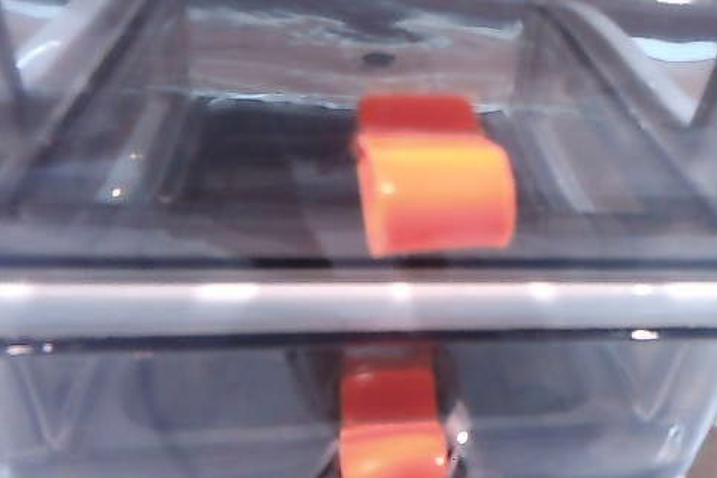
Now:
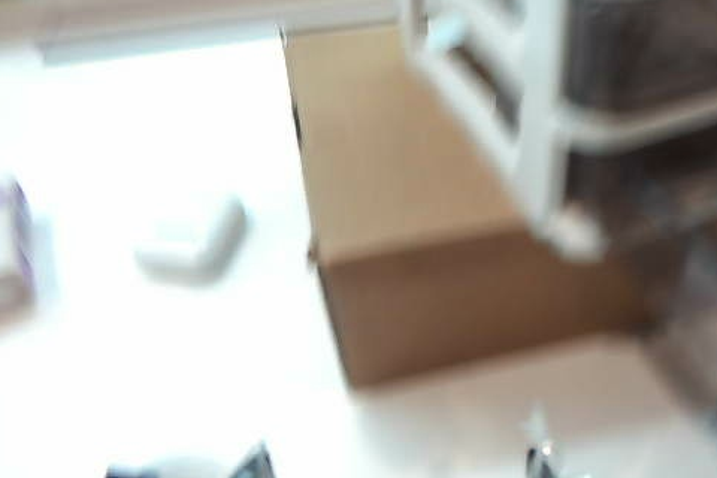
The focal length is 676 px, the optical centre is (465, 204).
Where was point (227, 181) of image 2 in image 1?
out of view
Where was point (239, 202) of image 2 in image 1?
out of view
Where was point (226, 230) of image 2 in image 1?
out of view
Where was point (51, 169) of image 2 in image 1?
out of view
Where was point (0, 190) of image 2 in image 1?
out of view
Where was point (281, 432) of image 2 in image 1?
out of view
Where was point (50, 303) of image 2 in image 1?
out of view
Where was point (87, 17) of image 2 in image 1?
out of view
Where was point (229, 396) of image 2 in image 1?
out of view
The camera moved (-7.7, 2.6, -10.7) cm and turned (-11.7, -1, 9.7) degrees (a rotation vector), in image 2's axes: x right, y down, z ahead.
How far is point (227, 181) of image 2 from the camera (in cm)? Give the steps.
In image 1: out of view, so can't triangulate
Depth: about 40.1 cm
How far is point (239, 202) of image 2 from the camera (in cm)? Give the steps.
In image 1: out of view, so can't triangulate
Depth: about 38.0 cm
